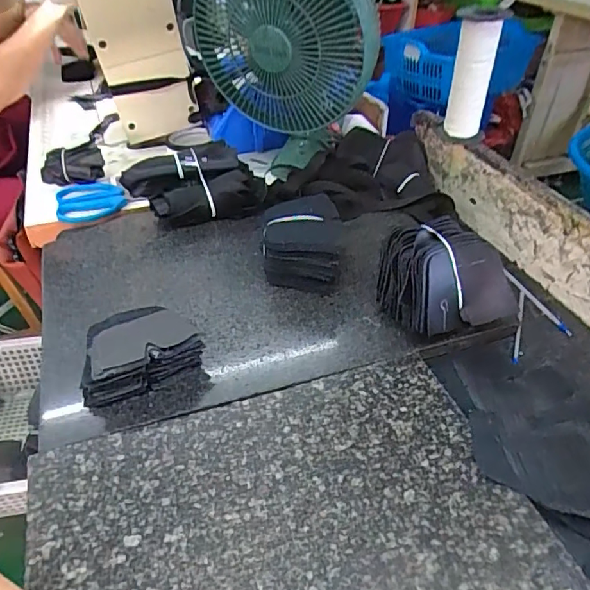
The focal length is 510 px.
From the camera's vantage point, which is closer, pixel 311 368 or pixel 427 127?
pixel 311 368

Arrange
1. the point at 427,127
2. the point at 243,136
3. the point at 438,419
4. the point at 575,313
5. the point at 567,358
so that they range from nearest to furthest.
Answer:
the point at 438,419 < the point at 567,358 < the point at 575,313 < the point at 427,127 < the point at 243,136

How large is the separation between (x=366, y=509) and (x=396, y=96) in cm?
198.0

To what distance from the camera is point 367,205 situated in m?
0.714

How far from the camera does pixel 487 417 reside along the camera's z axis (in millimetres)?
435

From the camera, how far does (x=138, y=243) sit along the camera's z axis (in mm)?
640

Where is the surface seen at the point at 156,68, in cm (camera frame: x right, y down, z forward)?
(-21.5, -35.0, 79.8)

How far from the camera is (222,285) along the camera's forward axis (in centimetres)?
57.6

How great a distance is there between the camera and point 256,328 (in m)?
0.515

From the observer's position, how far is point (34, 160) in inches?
33.53

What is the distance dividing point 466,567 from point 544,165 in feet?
8.074

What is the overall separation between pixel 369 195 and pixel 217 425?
1.411ft

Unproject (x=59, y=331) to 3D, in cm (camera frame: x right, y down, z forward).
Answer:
(-23.9, 3.8, 51.0)

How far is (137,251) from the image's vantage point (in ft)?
2.044

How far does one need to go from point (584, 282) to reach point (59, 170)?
2.334 ft

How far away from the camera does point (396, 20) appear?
233.4 centimetres

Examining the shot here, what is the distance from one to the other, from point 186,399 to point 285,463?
109 millimetres

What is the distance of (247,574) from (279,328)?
9.50 inches

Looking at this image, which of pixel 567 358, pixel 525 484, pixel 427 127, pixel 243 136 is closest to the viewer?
pixel 525 484

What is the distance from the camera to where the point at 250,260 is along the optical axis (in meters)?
0.615

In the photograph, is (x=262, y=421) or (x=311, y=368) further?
(x=311, y=368)

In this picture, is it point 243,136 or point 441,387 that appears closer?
point 441,387

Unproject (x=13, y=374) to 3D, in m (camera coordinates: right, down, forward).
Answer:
(-0.582, 0.165, 1.035)
